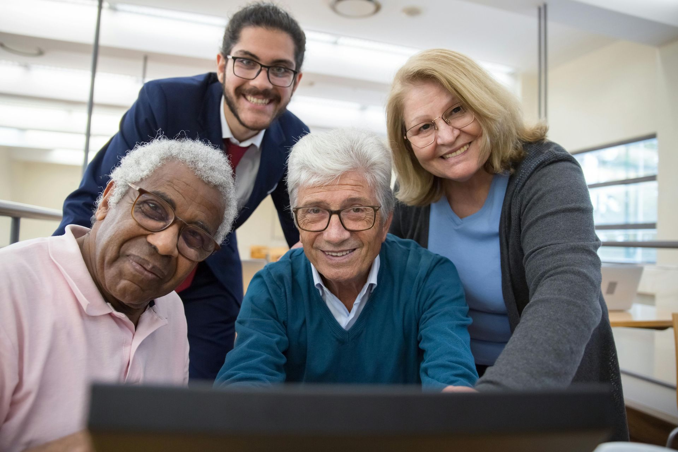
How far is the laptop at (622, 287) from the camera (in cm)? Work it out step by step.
Endpoints: (622, 263), (622, 310)
Actual size ≈ 30.3 cm
Size in the image = 310 − 263 = 47 px
Focal length ≈ 460 px
Depth = focal length × actual size / size in the image = 460 × 30.3 / 47 = 296.6 cm
